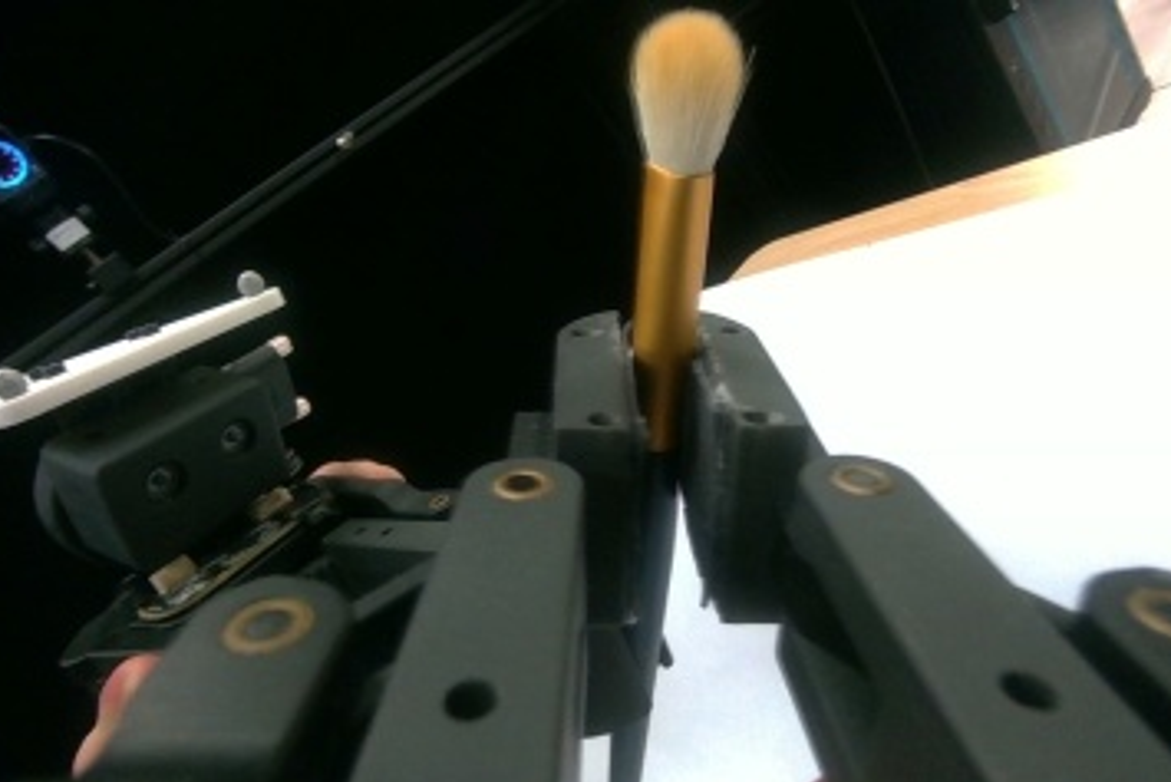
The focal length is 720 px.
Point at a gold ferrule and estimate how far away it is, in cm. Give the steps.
Pixel: (674, 212)
Edge pixels: (654, 450), (679, 177)
Size in the image = sqrt((679 - 654)**2 + (450 - 177)**2) = 274 px
Physical size ~ 3.9 cm
Distance from the camera = focal length * physical size / size in the image = 720 * 3.9 / 274 = 10.2 cm
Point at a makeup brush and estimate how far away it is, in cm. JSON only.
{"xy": [691, 61], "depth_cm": 9.0}
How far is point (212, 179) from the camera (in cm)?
107.4
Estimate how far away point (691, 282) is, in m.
0.102
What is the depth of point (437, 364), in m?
1.208
